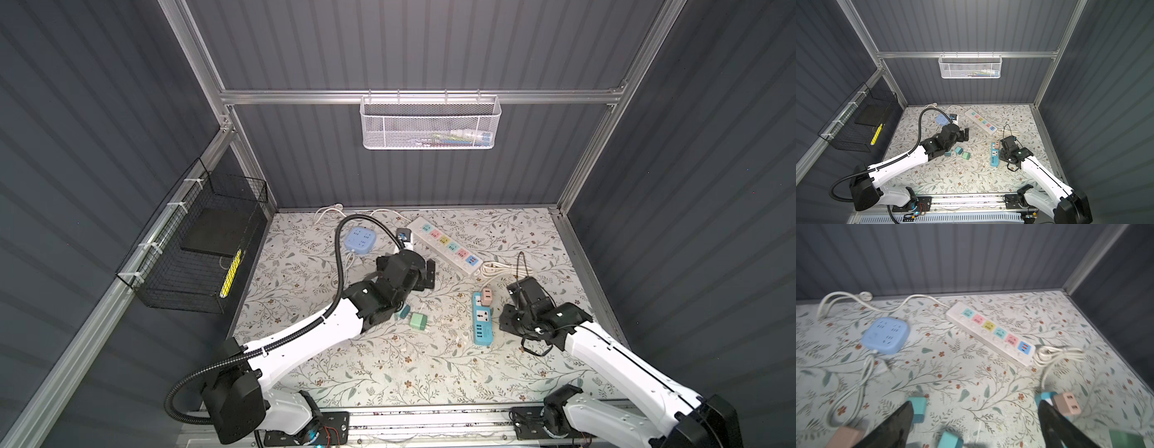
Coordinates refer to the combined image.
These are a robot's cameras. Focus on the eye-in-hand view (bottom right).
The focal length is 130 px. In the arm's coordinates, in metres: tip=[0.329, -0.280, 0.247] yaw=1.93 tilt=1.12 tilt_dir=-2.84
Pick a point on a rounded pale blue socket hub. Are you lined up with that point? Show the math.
Rounded pale blue socket hub: at (886, 334)
Going straight down, the gripper lands at: (962, 429)
Error right in the picture ≈ -0.223 m
Error up in the picture ≈ 0.200 m
Picture right, in the arm's axes = (cos(yaw), sin(yaw)) = (cos(1.93), sin(1.93)) = (-0.352, 0.936)
Picture up, in the arm's axes = (-sin(yaw), cos(yaw)) = (-0.936, -0.352)
Move = error right * picture right + error up * picture up = -0.223 * (-0.352, 0.936) + 0.200 * (-0.936, -0.352) = (-0.109, -0.279) m
New position = tip + move = (0.329, -0.280) + (-0.109, -0.279) = (0.220, -0.559) m
Distance to move = sqrt((-0.109)^2 + (-0.279)^2) = 0.300 m
Lined up (within 0.02 m)? 0.300 >= 0.02, so no
